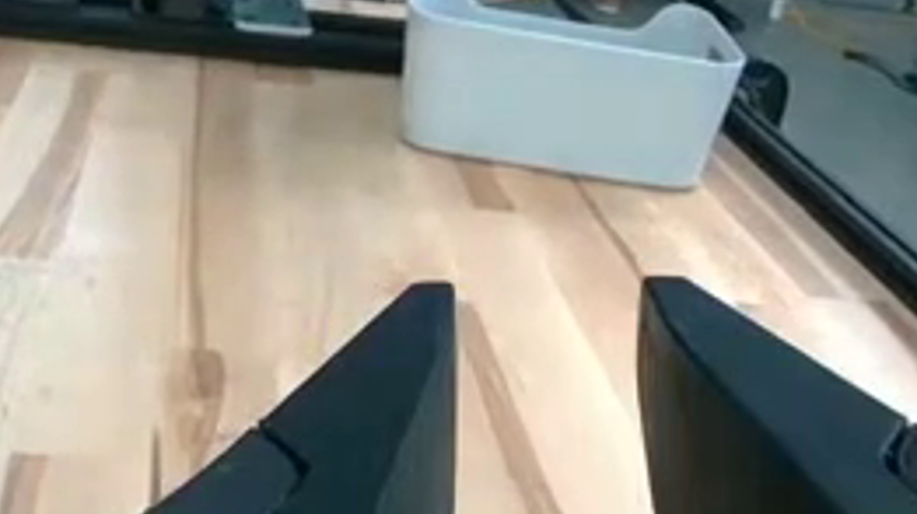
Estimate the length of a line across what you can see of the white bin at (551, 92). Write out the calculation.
Actual size ~ 18.1 cm
Edge pixels: (407, 53), (724, 105)
Size in the image = sqrt((724 - 407)**2 + (105 - 53)**2) = 321 px
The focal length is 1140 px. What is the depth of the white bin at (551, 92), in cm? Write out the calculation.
Distance = focal length * actual size / size in the image = 1140 * 18.1 / 321 = 64.3 cm
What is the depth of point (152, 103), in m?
0.654
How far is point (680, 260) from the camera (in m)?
0.579
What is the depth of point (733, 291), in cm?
55.5
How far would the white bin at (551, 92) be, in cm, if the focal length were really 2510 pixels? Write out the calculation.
Distance = focal length * actual size / size in the image = 2510 * 18.1 / 321 = 141.5 cm
